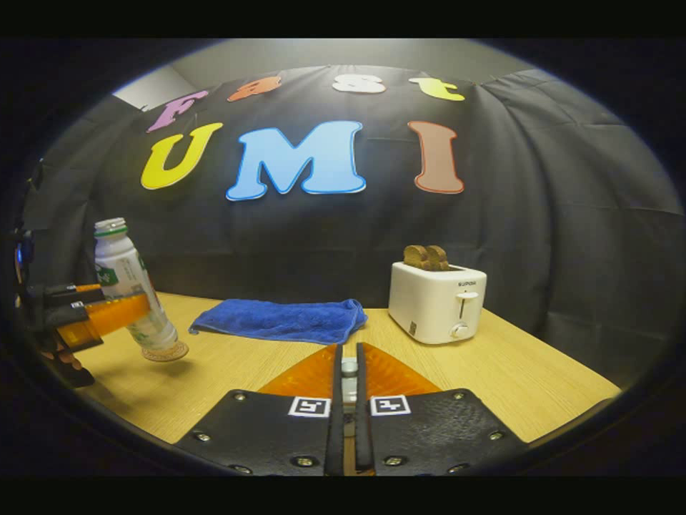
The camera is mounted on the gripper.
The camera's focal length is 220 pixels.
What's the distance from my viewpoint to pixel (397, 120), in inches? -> Around 18.2 inches.
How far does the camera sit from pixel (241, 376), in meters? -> Roughly 0.235 meters from the viewpoint.
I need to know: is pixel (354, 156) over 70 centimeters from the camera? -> no
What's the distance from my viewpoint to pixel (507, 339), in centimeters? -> Somewhere near 32.2 centimeters.
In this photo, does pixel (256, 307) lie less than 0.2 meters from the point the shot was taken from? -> no
